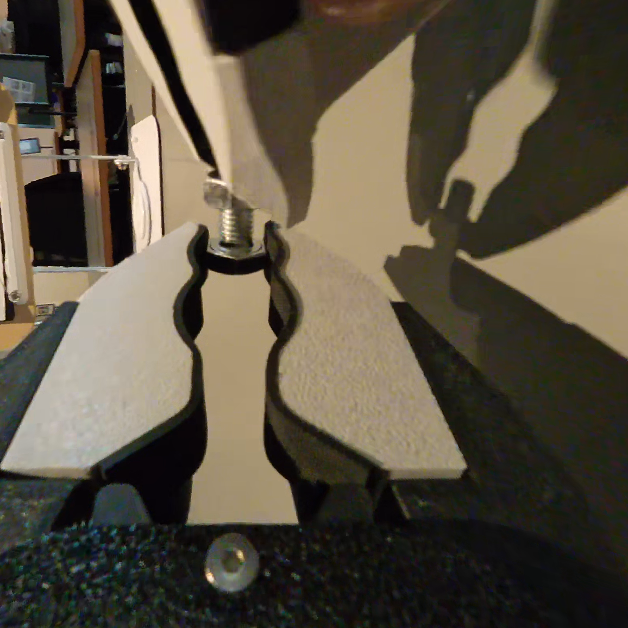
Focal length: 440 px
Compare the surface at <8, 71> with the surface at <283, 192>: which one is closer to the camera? The surface at <283, 192>, it seems.
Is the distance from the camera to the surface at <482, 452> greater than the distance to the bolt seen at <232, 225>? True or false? false
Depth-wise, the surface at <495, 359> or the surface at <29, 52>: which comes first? Going with the surface at <495, 359>.
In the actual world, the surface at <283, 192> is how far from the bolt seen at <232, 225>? It's about 26 millimeters.
